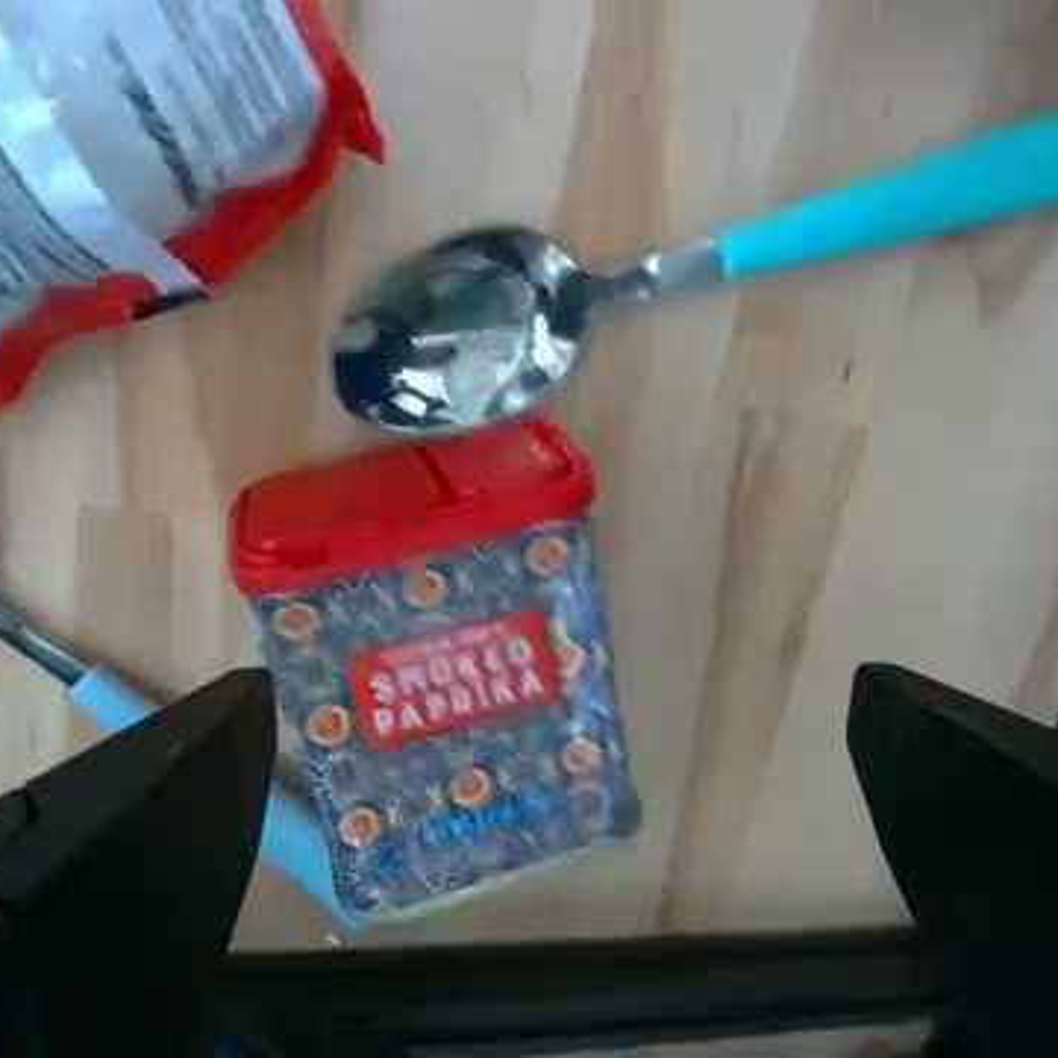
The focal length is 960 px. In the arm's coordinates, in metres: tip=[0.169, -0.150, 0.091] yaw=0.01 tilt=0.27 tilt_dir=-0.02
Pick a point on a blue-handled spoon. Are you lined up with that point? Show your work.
Blue-handled spoon: pixel (709, 251)
Going straight down, the gripper lands at: (452, 538)
Gap right in the picture ≈ 0.064 m
Gap up in the picture ≈ 0.043 m
Picture right, in the arm's axes = (cos(yaw), sin(yaw)) = (cos(0.01), sin(0.01)) = (1.000, 0.010)
Picture up, in the arm's axes = (-sin(yaw), cos(yaw)) = (-0.010, 1.000)
Move = gap right · picture right + gap up · picture up = 0.064 · (1.000, 0.010) + 0.043 · (-0.010, 1.000) = (0.064, 0.044) m
New position = tip + move = (0.169, -0.150) + (0.064, 0.044) = (0.233, -0.106) m
Distance to move = √(0.064² + 0.044²) = 0.078 m
Lined up (within 0.02 m)? 0.078 ≥ 0.02, so no
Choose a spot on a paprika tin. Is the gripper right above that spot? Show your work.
Paprika tin: pixel (442, 674)
Going straight down, the gripper lands at: (452, 538)
Gap right in the picture ≈ -0.002 m
Gap up in the picture ≈ -0.024 m
Picture right, in the arm's axes = (cos(yaw), sin(yaw)) = (cos(0.01), sin(0.01)) = (1.000, 0.010)
Picture up, in the arm's axes = (-sin(yaw), cos(yaw)) = (-0.010, 1.000)
Move = gap right · picture right + gap up · picture up = -0.002 · (1.000, 0.010) + (-0.024) · (-0.010, 1.000) = (-0.002, -0.024) m
New position = tip + move = (0.169, -0.150) + (-0.002, -0.024) = (0.167, -0.174) m
Distance to move = √((-0.002)² + (-0.024)²) = 0.024 m
Lined up (within 0.02 m)? 0.024 ≥ 0.02, so no
